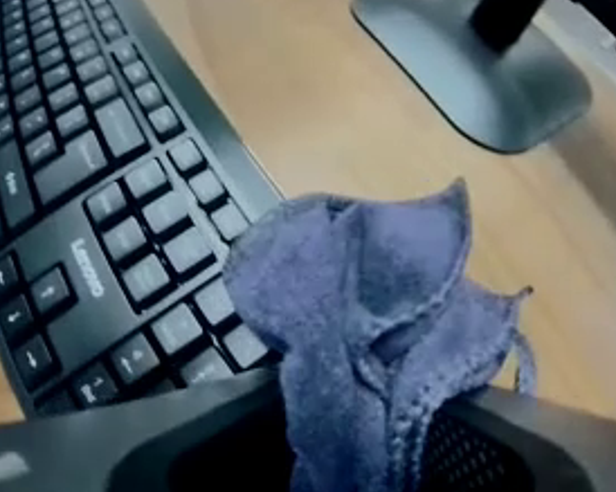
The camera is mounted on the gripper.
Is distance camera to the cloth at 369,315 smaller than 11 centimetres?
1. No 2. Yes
2.
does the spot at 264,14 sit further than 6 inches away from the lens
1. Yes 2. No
1.
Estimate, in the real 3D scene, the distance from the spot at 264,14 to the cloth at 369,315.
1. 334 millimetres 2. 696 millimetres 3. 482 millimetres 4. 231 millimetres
4.
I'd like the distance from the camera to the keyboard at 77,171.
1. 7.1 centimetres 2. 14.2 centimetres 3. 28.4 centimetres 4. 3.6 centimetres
2.
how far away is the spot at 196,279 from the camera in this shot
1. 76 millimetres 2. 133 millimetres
2.
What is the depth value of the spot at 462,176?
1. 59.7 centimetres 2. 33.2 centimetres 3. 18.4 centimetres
3.
